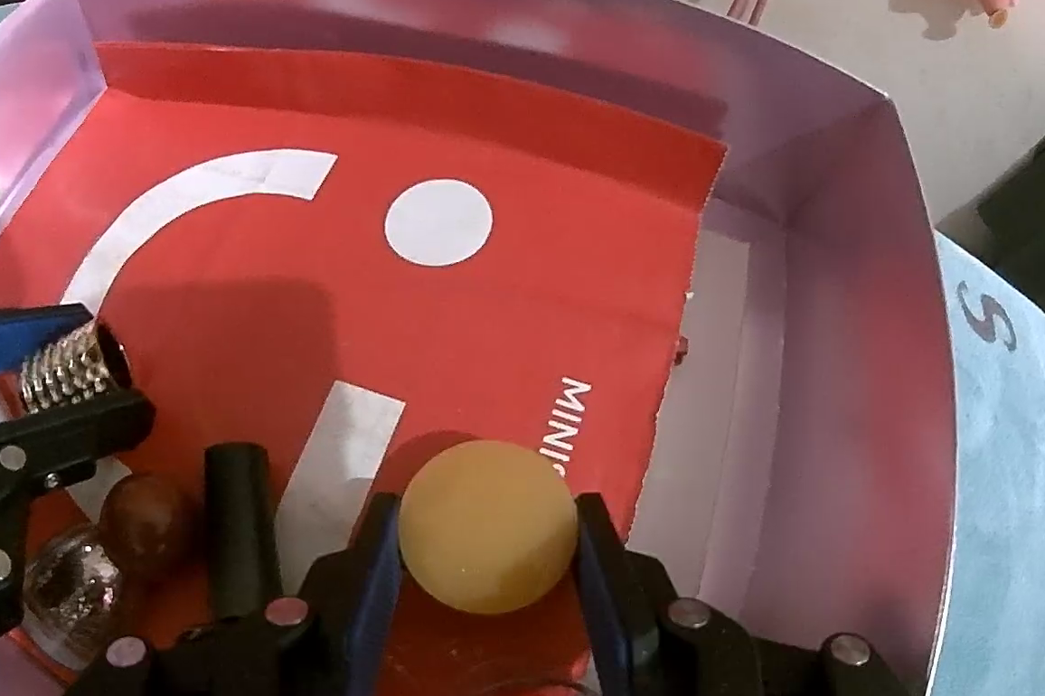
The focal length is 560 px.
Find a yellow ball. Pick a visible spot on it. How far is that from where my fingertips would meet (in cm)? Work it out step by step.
Where the fingertips would meet: pixel (489, 521), depth ≈ 12.9 cm
Yellow ball: pixel (486, 524), depth ≈ 11.1 cm
Forward = object depth − fingertip depth = 11.1 − 12.9 = -1.8 cm
Right of the fingertips ≈ -0.1 cm
Down from the fingertips ≈ -0.5 cm
Distance = √(forward² + right² + down²) = √((-1.8)² + (-0.1)² + (-0.5)²) = 1.9 cm
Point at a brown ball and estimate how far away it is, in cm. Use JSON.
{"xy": [147, 522], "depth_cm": 10.5}
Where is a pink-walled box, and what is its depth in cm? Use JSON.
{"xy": [828, 248], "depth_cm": 13.6}
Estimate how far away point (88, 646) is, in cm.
9.2
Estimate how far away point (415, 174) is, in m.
0.168
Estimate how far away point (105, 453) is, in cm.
11.5
